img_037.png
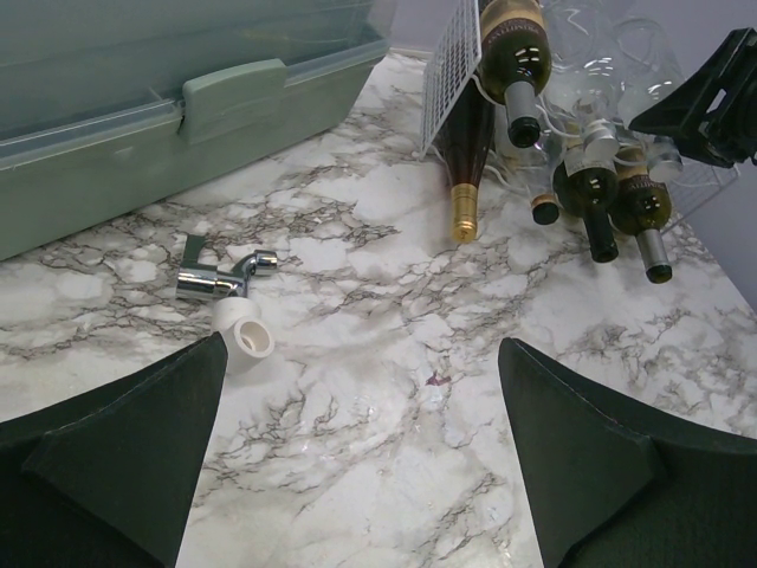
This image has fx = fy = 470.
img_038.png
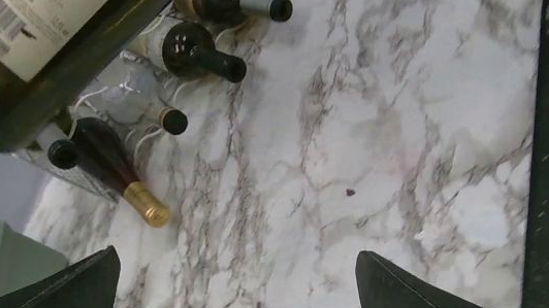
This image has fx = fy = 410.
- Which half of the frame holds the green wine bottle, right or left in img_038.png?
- Left
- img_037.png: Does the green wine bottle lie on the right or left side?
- Right
